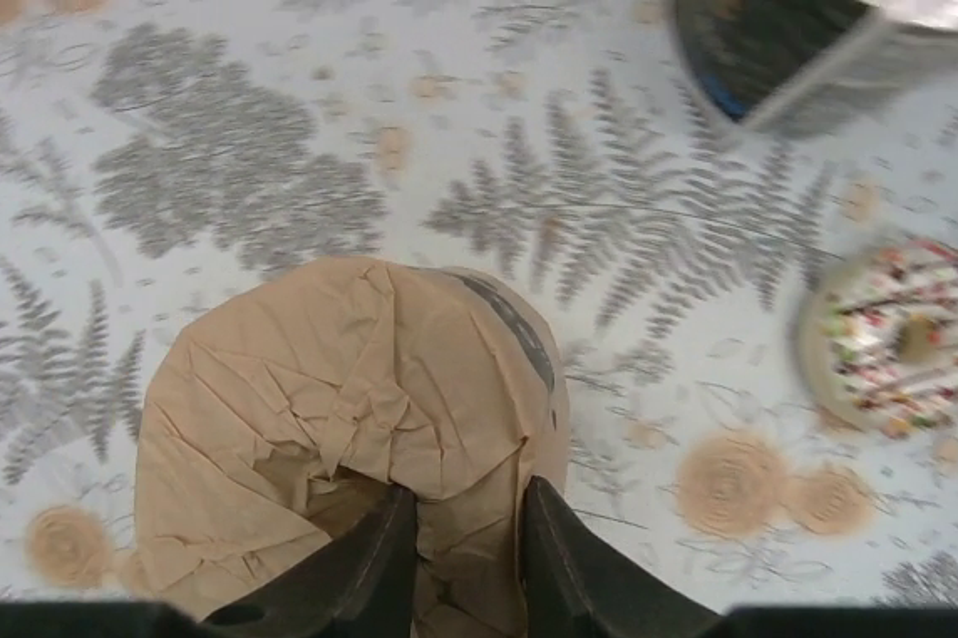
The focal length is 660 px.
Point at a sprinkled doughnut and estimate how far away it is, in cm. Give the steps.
Pixel: (906, 327)
Edge pixels: (867, 255), (951, 423)
Span in pixels = √((951 - 867)² + (423 - 255)²) = 188 px
Actual span ≈ 6.7 cm
Depth = focal length × actual span / span in pixels = 660 × 6.7 / 188 = 23.5 cm
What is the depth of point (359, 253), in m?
0.266
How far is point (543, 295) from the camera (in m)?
0.264
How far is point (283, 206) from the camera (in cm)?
26.5
